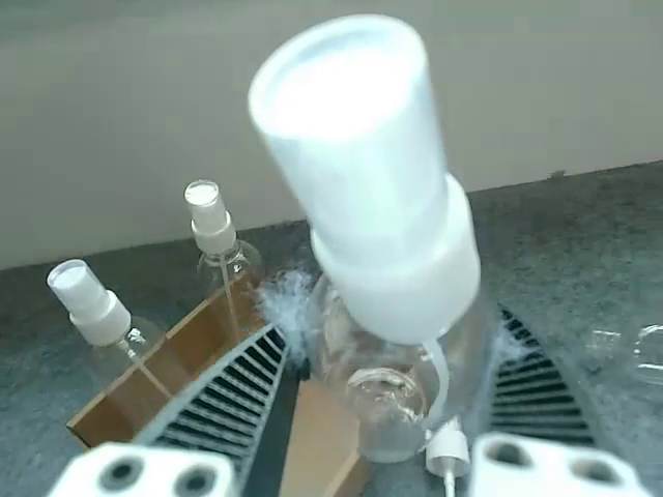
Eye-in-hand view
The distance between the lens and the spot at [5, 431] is 32.4 cm.
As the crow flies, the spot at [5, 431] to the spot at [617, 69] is 54.0 cm.
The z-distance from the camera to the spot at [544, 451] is 7.5 cm.
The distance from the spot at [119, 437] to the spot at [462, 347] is 26.7 cm.
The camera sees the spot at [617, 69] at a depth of 38.4 cm.
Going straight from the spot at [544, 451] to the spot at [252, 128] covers 35.9 cm.
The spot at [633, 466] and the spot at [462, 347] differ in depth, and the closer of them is the spot at [462, 347].
